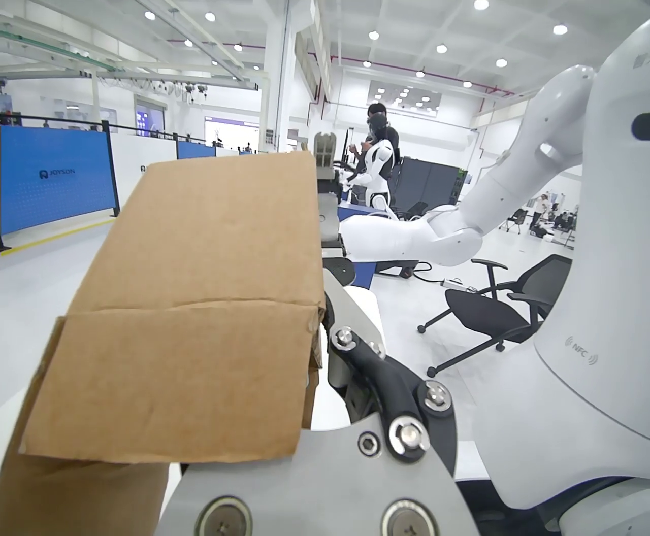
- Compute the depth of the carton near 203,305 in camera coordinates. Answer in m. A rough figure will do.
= 0.07
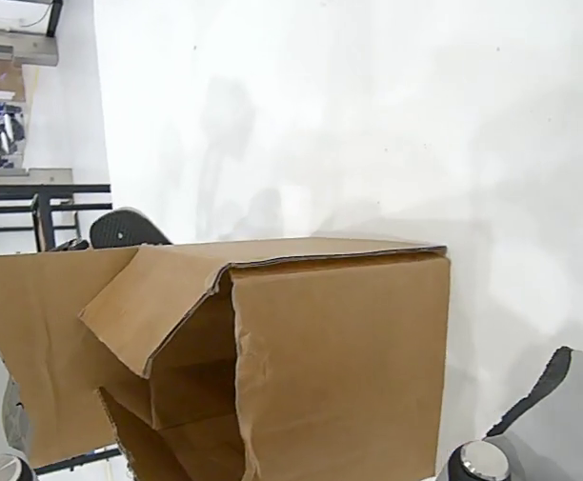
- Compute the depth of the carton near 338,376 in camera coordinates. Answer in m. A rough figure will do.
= 0.13
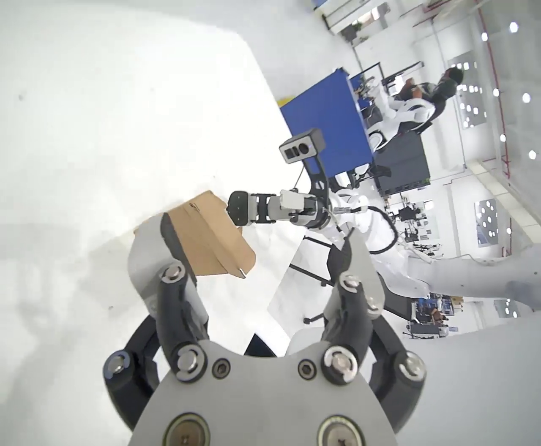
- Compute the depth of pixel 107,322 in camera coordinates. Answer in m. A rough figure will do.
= 0.22
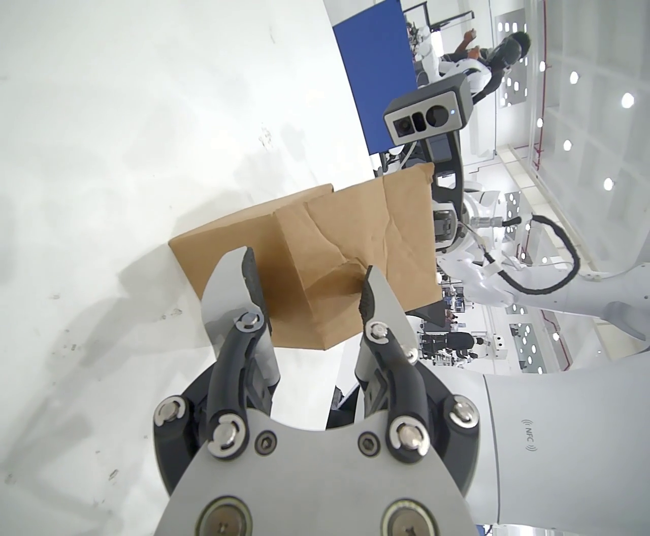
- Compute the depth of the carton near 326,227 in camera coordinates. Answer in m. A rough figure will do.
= 0.12
